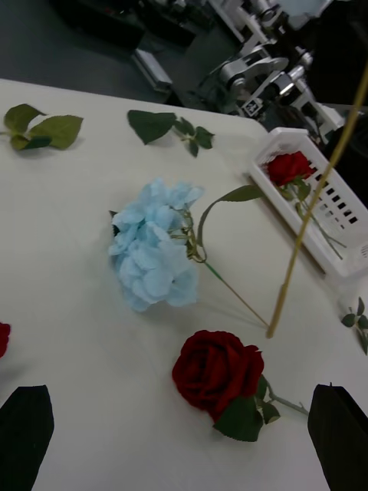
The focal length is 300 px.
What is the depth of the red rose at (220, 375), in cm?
28.9
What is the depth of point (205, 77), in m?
3.369
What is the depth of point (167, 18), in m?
3.198
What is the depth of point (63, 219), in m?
0.336
